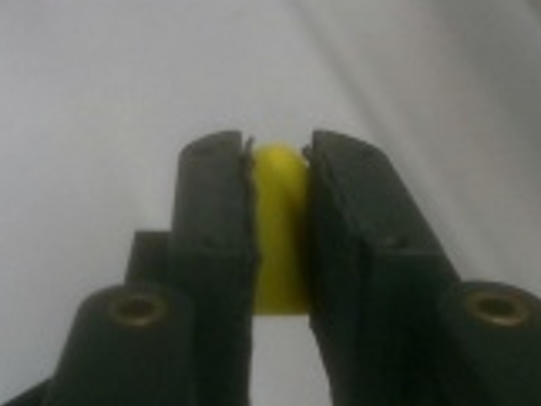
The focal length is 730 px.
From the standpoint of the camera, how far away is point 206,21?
182 mm

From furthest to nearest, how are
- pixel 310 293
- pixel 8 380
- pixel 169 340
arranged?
pixel 8 380 → pixel 310 293 → pixel 169 340

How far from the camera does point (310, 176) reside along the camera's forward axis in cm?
9.0

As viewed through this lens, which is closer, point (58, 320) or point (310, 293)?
point (310, 293)

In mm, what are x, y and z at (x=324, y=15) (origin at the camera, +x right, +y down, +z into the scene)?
(14, -49, 188)

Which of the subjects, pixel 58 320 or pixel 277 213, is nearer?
pixel 277 213

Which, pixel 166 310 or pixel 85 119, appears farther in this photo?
pixel 85 119

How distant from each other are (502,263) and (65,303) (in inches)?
3.87

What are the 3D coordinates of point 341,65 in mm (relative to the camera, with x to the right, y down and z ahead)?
(17, -35, 184)

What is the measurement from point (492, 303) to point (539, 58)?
0.138 m

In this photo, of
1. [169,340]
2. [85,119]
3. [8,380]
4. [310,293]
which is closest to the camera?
[169,340]

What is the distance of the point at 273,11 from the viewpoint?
7.33 inches

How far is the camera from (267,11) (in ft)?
0.610

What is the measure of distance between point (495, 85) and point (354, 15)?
40 mm

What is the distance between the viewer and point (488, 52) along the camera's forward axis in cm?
19.1

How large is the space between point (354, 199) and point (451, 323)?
0.061 feet

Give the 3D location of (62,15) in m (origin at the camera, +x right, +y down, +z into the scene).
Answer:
(-0.053, -0.047, 0.178)

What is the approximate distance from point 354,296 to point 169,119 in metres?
0.106

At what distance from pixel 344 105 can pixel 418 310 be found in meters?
0.111

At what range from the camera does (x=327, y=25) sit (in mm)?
187

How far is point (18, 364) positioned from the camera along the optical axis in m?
0.150

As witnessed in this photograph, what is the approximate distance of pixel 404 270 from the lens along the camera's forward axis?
74mm

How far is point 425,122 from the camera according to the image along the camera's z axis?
0.597ft
